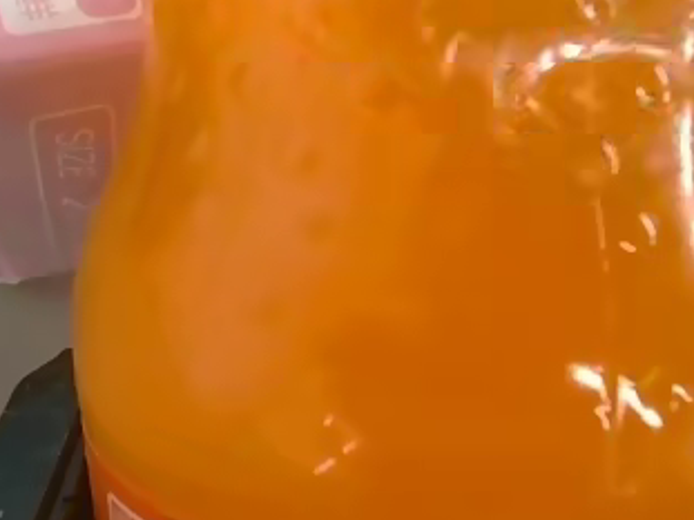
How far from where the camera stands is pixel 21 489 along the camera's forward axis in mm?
63

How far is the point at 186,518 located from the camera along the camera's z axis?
0.06 m

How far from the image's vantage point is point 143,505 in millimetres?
58

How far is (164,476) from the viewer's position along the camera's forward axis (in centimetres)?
5.7

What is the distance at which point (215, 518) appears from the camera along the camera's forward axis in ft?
0.18

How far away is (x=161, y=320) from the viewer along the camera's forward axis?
6.0 cm
